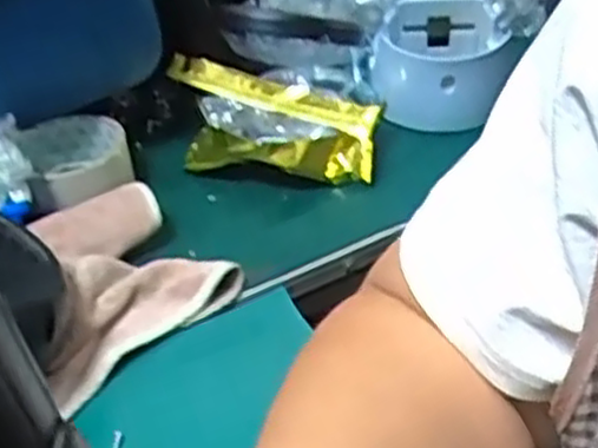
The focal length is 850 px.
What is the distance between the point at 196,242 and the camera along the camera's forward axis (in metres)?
0.539

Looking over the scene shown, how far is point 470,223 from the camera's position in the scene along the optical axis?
13.66 inches

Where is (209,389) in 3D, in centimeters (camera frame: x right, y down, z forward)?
(-5.5, 10.2, 52.4)

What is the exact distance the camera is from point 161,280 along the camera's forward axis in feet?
1.668

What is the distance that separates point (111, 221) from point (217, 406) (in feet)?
0.442

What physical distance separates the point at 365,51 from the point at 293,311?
0.236 metres

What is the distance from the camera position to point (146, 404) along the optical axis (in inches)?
19.69

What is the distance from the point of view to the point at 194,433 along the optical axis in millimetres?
528

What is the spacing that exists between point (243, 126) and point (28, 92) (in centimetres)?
36.1

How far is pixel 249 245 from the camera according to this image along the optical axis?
0.533 meters

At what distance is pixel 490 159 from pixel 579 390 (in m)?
0.103

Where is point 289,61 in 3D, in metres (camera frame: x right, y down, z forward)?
(-0.007, -0.126, 0.664)

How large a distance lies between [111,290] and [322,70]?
27.4 centimetres

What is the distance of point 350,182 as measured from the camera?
1.955ft

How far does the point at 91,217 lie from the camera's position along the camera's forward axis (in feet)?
1.752

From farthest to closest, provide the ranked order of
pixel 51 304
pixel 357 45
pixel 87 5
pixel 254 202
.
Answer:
pixel 87 5 > pixel 357 45 > pixel 254 202 > pixel 51 304

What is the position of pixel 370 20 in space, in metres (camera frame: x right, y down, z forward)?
(0.063, -0.179, 0.750)

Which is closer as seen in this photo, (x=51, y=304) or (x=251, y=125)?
(x=51, y=304)

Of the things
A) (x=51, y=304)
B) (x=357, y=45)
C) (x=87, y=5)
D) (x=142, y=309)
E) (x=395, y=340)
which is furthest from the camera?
(x=87, y=5)

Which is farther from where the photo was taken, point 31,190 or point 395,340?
point 31,190

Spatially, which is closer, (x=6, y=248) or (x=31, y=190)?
(x=6, y=248)

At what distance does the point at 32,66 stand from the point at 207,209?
1.157ft

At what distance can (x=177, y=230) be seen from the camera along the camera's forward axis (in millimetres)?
549
